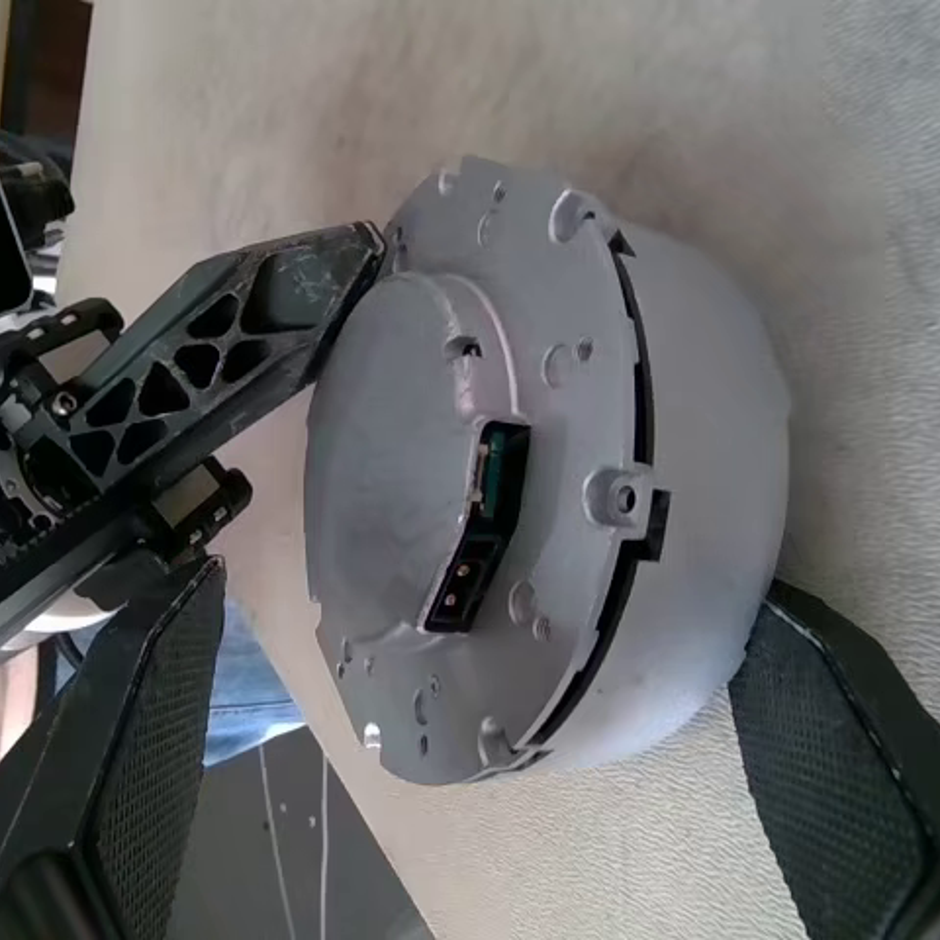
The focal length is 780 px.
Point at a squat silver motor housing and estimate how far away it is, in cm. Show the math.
Position in the image: (543, 314)
Edges: (540, 765), (553, 178)
Size in the image = √((553 - 540)² + (765 - 178)²) = 587 px
True size ≈ 6.6 cm
Distance = focal length × true size / size in the image = 780 × 6.6 / 587 = 8.8 cm
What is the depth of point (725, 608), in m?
0.085
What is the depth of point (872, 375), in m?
0.098
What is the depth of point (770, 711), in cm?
8.4
